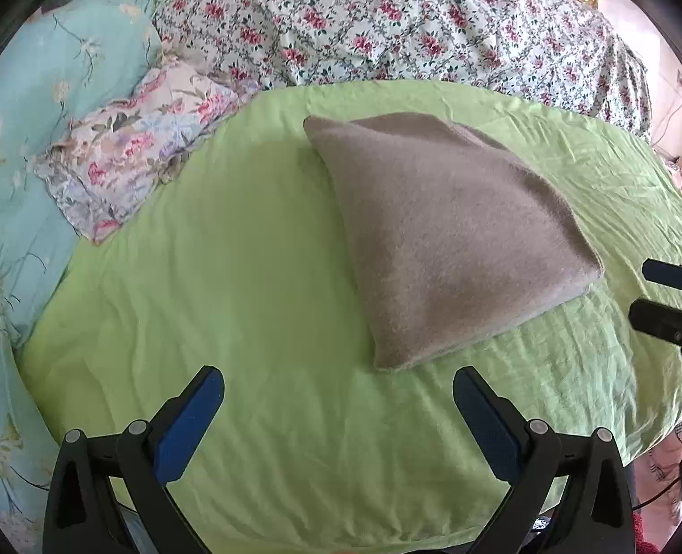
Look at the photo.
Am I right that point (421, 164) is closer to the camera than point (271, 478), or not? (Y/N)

N

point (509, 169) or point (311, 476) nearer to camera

point (311, 476)

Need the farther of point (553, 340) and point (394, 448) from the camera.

point (553, 340)

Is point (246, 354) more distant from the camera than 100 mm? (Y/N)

Y

